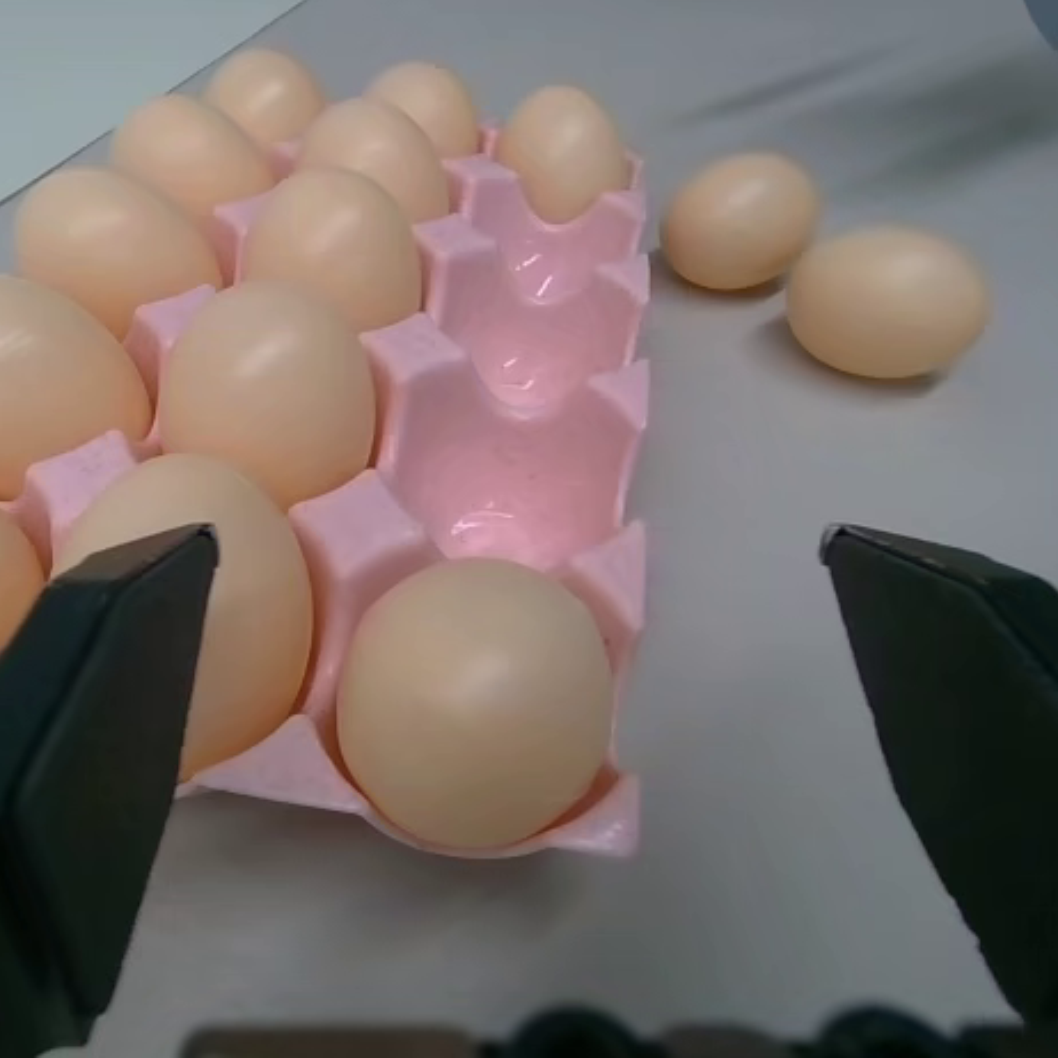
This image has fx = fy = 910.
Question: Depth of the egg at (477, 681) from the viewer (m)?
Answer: 0.115m from the camera.

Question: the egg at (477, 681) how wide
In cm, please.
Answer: About 3.7cm, judging by the image.

